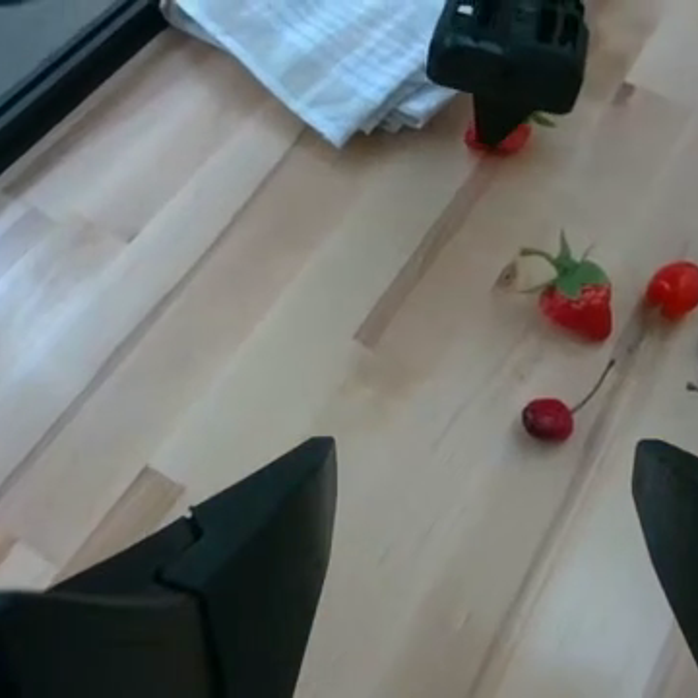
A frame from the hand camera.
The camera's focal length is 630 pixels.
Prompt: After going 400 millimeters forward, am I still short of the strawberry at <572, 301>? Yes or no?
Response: no

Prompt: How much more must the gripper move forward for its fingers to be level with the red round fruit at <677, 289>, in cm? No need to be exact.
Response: Around 18 centimeters to go.

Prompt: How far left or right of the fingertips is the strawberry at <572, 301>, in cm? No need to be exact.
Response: It comes to 5 centimeters to the right.

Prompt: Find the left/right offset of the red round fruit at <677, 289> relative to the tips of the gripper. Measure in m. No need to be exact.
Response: Looks like 0.10 meters to the right.

